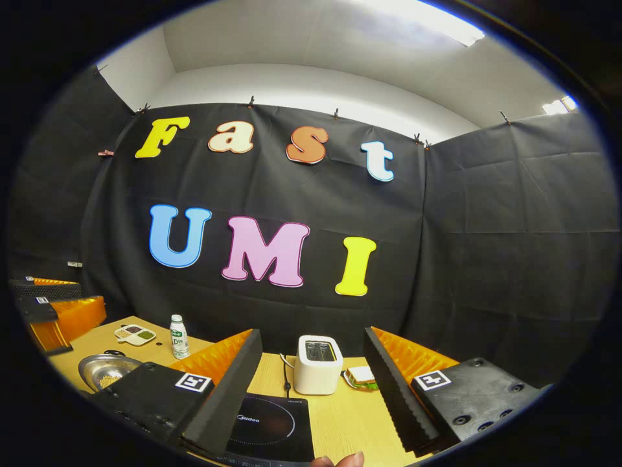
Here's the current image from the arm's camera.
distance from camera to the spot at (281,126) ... 109.6 cm.
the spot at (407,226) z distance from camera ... 106.9 cm.
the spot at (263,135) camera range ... 104.9 cm.
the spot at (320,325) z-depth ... 91.9 cm.
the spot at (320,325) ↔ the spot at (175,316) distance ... 65.8 cm.
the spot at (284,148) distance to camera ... 107.6 cm.
